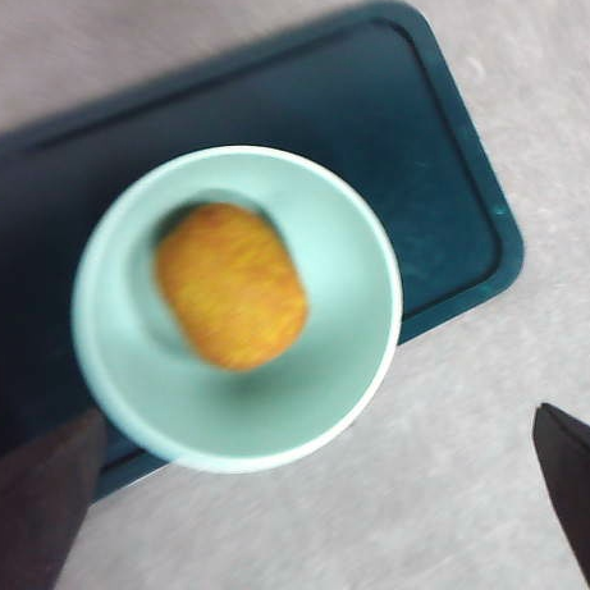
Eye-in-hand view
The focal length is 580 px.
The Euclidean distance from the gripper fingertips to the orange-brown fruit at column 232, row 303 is 11.2cm.
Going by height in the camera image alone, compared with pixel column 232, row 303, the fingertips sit lower.
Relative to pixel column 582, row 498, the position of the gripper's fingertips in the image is higher.
